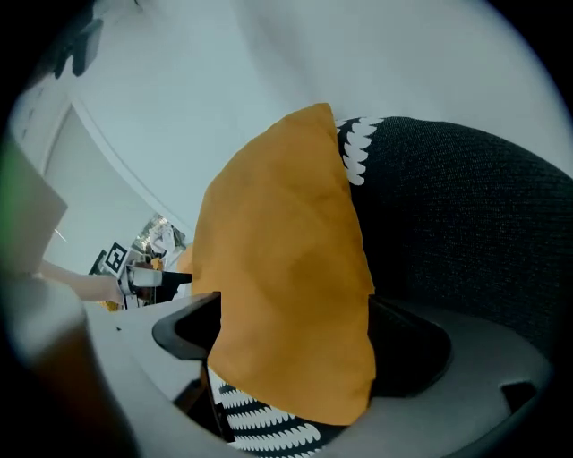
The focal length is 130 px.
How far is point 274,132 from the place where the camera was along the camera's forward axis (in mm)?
193

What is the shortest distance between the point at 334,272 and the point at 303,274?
0.033 meters

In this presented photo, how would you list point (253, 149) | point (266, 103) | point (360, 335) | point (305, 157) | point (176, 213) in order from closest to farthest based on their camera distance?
1. point (360, 335)
2. point (305, 157)
3. point (253, 149)
4. point (266, 103)
5. point (176, 213)

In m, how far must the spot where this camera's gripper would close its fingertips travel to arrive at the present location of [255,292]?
0.055

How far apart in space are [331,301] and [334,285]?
1.6cm

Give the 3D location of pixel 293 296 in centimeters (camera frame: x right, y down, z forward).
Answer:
(0.6, 7.3, 13.4)

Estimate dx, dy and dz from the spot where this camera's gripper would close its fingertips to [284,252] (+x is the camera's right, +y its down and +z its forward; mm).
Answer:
(3, -26, 39)

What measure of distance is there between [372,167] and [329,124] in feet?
0.346

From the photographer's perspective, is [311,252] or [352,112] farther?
[352,112]

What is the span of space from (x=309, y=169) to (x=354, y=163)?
7.2 centimetres

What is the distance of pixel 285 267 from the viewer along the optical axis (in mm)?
142

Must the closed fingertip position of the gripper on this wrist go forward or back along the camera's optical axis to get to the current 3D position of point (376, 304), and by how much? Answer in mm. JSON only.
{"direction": "back", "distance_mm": 32}

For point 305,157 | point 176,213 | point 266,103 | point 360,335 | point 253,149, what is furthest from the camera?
point 176,213

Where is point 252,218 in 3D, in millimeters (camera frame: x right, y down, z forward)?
(-45, -12, 169)

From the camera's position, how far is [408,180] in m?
0.111

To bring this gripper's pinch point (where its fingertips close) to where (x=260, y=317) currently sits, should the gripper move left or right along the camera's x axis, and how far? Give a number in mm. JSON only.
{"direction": "left", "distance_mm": 24}

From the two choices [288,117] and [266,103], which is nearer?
[288,117]

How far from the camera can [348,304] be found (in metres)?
0.125

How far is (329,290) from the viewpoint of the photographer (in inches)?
5.14

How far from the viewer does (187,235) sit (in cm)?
116.1

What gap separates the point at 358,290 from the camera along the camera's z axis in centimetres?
13.2

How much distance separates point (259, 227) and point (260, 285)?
0.227 feet

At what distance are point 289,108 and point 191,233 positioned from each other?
134.3 cm

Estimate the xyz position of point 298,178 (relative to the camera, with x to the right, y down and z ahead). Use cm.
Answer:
(1.3, -6.1, 16.1)

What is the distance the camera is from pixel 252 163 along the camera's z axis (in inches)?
7.63

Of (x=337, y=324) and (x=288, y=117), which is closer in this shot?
(x=337, y=324)

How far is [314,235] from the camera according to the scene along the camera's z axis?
0.141m
